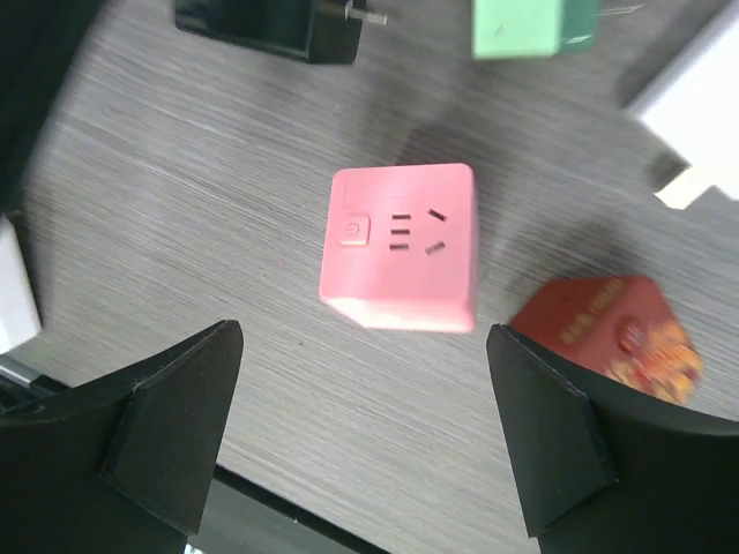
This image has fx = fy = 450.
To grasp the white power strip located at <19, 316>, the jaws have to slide left.
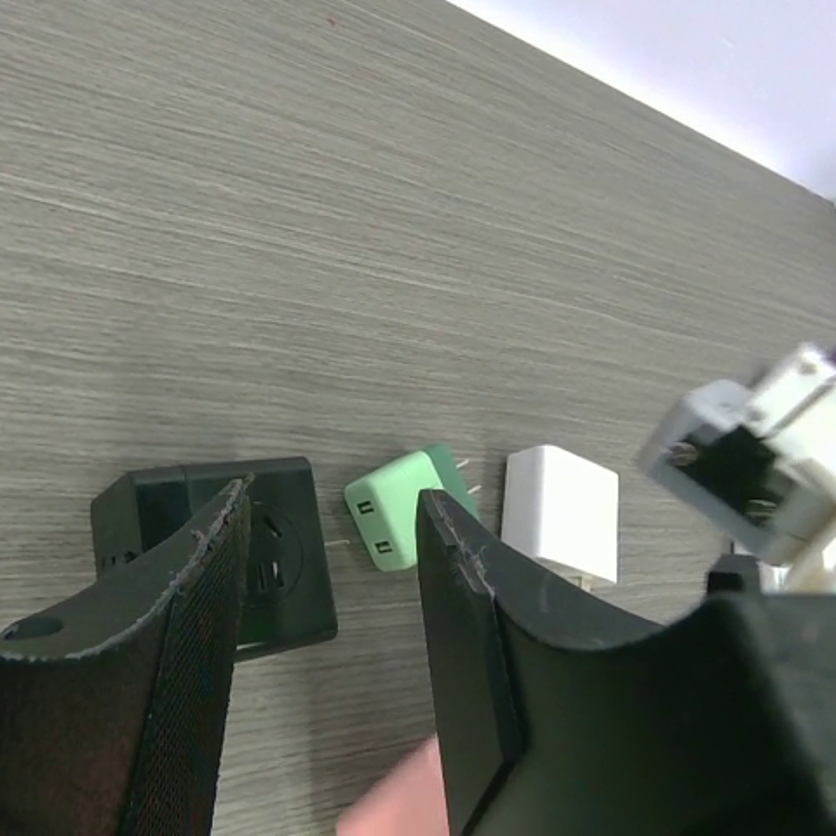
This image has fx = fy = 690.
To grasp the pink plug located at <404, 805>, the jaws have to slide right.
